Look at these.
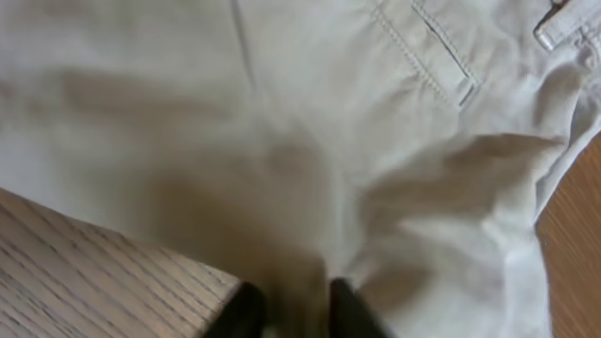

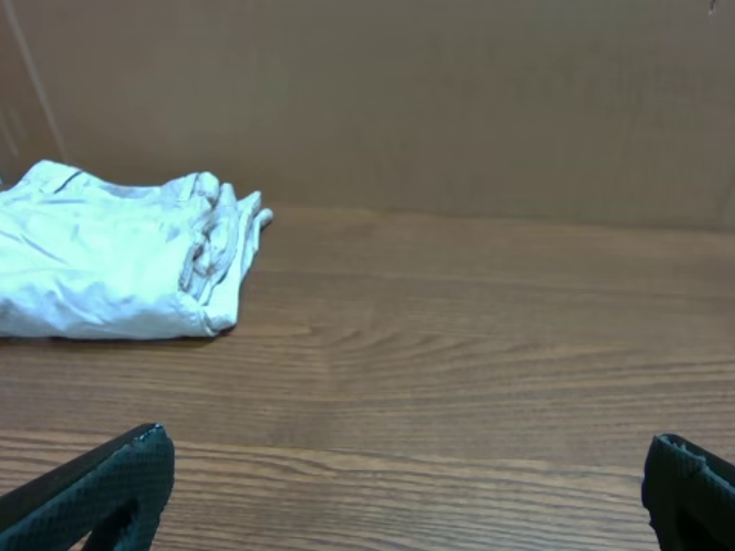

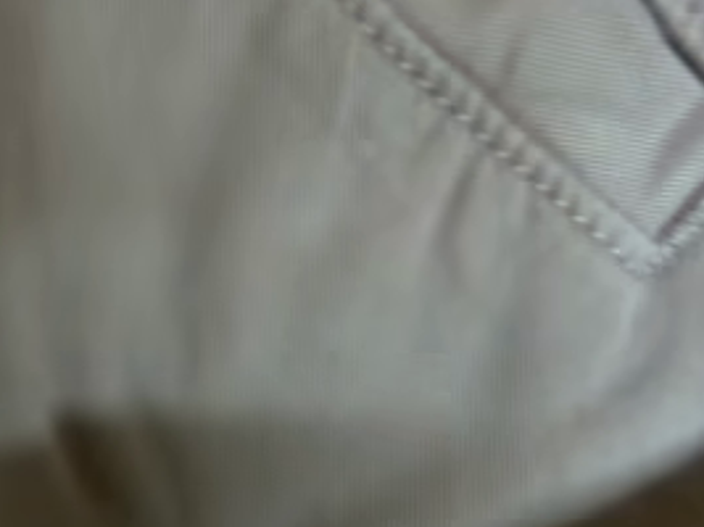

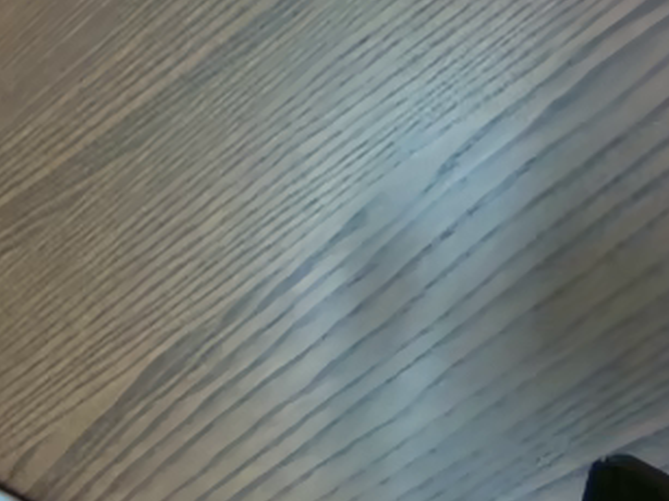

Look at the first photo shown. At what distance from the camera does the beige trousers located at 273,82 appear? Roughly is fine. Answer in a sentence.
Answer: It's 18 cm away.
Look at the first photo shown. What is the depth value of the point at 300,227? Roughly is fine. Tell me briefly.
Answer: 19 cm.
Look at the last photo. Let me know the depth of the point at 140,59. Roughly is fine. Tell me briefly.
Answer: 30 cm or so.
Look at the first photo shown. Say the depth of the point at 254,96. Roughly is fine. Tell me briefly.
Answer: Maybe 18 cm.
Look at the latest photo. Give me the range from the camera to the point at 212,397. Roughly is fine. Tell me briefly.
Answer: 30 cm from the camera.
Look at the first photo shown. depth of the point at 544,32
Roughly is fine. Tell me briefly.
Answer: Roughly 20 cm from the viewpoint.
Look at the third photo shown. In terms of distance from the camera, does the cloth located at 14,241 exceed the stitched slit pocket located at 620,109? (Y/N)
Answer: N.
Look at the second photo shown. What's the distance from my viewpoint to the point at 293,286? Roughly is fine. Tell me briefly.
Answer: Around 46 cm.
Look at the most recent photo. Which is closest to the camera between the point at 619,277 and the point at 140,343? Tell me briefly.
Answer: Looks like the point at 619,277.
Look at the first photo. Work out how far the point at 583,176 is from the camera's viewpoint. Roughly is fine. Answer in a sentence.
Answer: The point at 583,176 sits about 25 cm away.
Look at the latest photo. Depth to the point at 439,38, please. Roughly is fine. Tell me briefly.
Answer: 27 cm or so.
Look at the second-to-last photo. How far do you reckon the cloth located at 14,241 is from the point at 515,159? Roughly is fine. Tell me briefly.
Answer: Best guess: 6 cm.
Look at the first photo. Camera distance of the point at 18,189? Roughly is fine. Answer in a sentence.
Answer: Its depth is about 16 cm.
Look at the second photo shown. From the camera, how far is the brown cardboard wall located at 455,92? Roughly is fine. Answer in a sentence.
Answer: Its depth is about 53 cm.
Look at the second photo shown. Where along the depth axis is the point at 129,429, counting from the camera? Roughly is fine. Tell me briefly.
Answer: Somewhere near 32 cm.
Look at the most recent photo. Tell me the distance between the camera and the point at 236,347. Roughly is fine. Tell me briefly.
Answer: Approximately 29 cm.
